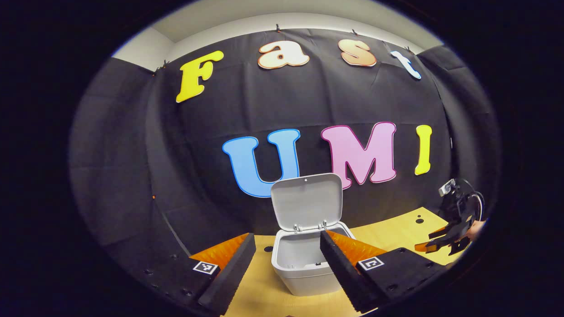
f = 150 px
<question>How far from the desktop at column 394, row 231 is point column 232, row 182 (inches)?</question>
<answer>35.9 in</answer>
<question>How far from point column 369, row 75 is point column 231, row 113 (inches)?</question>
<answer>28.0 in</answer>
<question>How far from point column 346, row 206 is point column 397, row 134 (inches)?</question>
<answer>18.8 in</answer>
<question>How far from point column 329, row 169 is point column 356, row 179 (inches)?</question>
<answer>5.7 in</answer>
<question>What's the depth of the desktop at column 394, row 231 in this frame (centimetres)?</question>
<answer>51.6 cm</answer>
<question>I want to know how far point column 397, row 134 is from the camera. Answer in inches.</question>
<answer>20.9 in</answer>
